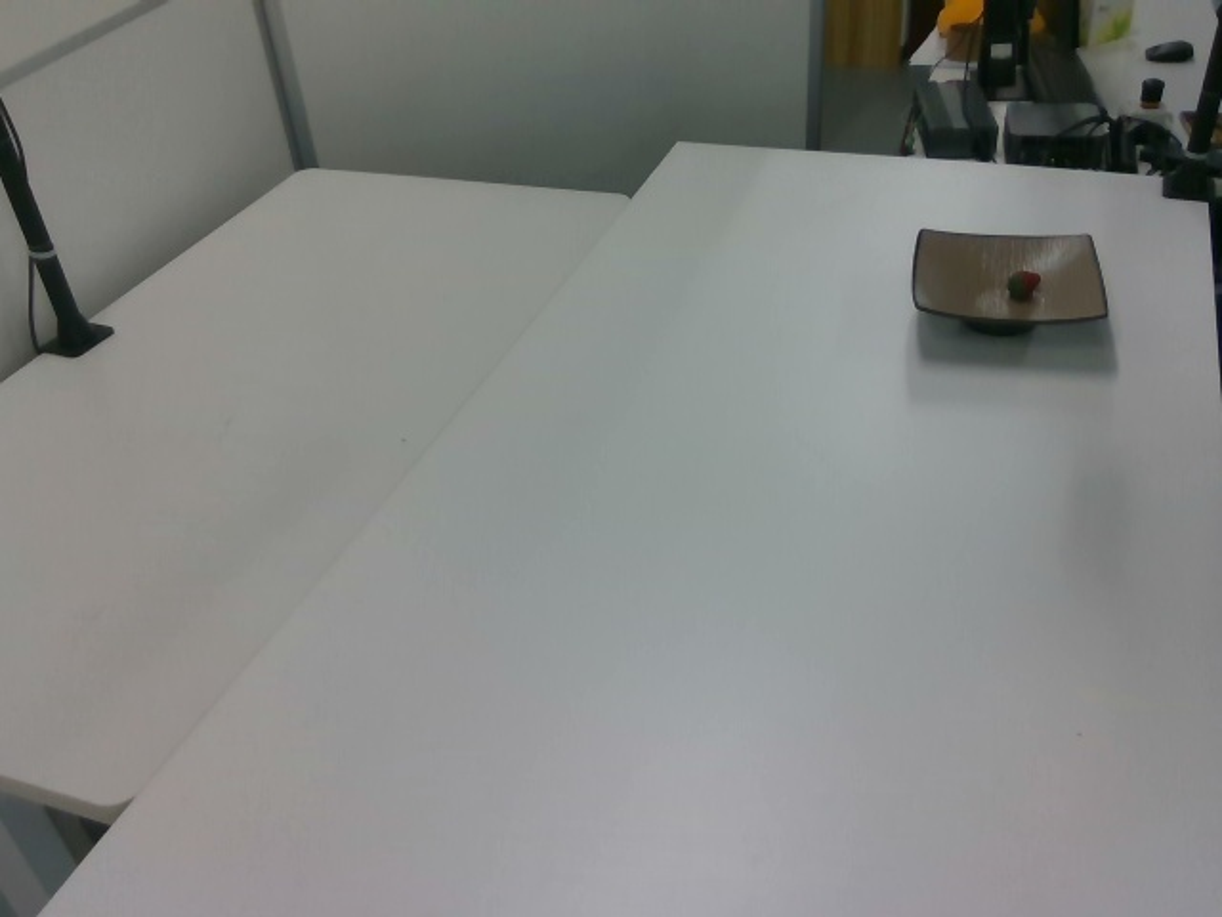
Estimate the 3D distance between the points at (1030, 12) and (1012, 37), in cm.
11.3
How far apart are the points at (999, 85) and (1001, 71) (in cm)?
1.4
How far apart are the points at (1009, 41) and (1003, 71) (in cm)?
2.5
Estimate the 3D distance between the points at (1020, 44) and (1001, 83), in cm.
9.9
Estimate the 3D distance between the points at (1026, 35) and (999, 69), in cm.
10.1
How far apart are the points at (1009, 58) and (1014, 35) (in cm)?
2.0
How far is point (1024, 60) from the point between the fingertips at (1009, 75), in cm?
4.4
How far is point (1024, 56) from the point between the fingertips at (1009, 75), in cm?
4.4
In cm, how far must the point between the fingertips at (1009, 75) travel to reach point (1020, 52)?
4.5
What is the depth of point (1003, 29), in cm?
95.6
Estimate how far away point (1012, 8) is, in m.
0.945
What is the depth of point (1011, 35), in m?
0.953
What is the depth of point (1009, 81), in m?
0.993
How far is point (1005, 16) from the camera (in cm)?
98.0
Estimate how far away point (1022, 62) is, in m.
1.068
